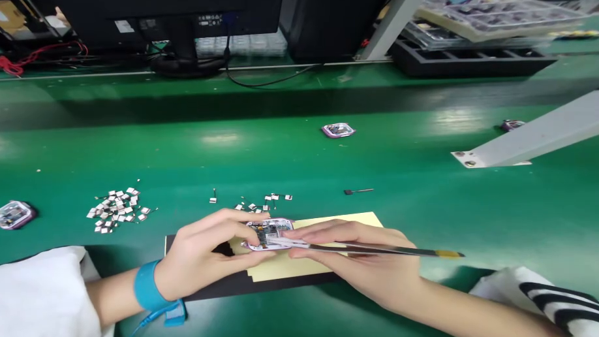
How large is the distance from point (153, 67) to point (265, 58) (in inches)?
12.05

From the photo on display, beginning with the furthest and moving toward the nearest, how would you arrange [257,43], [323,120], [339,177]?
1. [257,43]
2. [323,120]
3. [339,177]

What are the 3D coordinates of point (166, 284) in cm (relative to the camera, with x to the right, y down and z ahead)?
(-10.6, 12.9, 13.9)

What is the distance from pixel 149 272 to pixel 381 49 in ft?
2.451

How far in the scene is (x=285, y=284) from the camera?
21.9cm

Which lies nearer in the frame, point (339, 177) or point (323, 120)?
point (339, 177)

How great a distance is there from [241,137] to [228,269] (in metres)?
0.274

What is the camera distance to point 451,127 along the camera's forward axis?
491 mm

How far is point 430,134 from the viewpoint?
46.1 cm

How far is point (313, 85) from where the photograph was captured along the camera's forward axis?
51.0 centimetres

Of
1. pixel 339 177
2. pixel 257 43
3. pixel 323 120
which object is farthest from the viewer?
pixel 257 43

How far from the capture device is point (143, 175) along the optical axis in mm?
246

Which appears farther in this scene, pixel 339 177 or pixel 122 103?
pixel 122 103

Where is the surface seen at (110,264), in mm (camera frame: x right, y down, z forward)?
(-209, 146, 172)

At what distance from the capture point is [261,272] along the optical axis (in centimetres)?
21.3

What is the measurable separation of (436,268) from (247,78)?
2.042ft

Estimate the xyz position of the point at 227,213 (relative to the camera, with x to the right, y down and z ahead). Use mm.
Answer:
(-64, 55, 172)

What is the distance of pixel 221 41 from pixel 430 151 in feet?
1.865

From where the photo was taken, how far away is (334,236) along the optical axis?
0.542ft

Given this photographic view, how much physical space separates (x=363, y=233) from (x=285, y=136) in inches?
10.55

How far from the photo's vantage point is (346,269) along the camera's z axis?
0.176 meters

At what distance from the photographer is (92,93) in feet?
1.492
